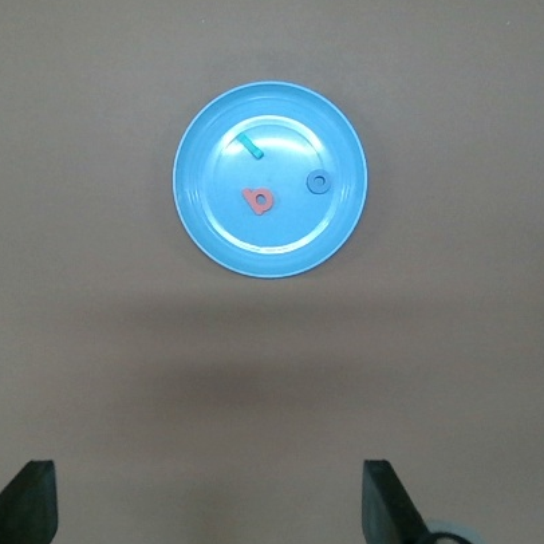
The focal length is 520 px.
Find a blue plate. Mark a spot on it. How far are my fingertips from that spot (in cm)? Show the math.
Where the fingertips would meet: at (211, 471), depth ≈ 16.4 cm
Blue plate: at (271, 169), depth ≈ 54.5 cm
Forward = object depth − fingertip depth = 54.5 − 16.4 = 38.1 cm
Right of the fingertips ≈ 3.9 cm
Down from the fingertips ≈ -17.3 cm
Total distance = √(forward² + right² + down²) = √(38.1² + 3.9² + (-17.3)²) = 42.0 cm
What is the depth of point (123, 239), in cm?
56.6
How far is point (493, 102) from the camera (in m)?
0.531
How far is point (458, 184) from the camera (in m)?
0.546
